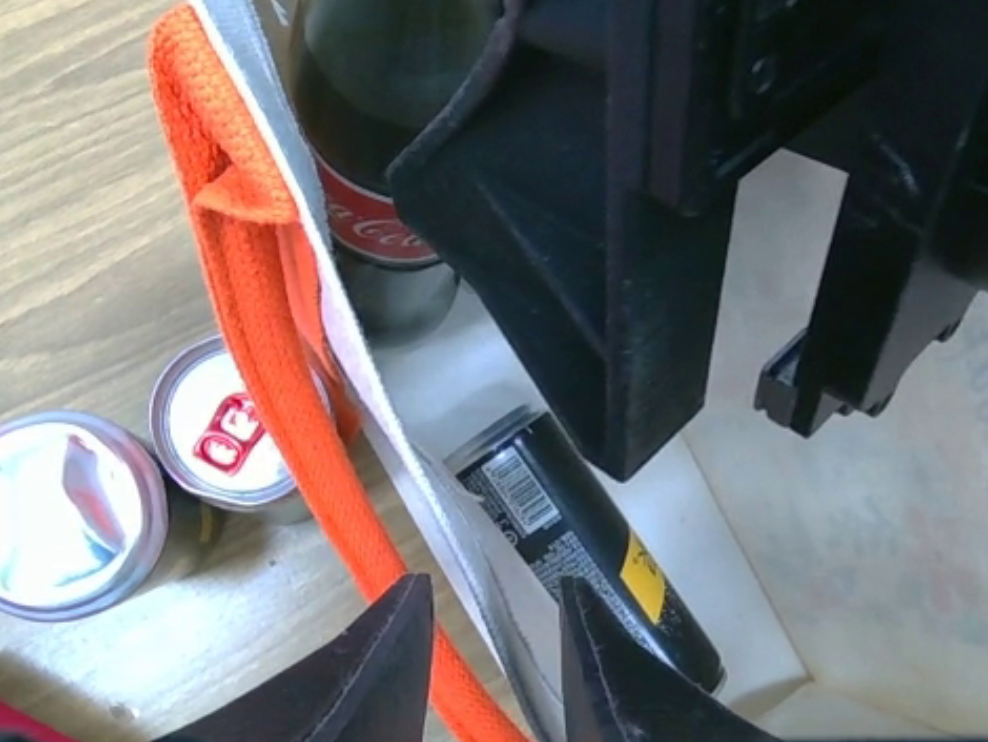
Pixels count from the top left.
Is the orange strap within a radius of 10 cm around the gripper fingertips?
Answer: yes
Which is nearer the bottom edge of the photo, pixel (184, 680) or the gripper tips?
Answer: pixel (184, 680)
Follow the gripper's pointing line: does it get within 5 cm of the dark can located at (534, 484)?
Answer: no
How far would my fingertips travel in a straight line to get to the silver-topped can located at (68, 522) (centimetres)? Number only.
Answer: 13.2
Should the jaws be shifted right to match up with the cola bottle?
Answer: no
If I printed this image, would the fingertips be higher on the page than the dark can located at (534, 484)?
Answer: no
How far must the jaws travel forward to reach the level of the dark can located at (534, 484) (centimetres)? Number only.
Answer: 13.6
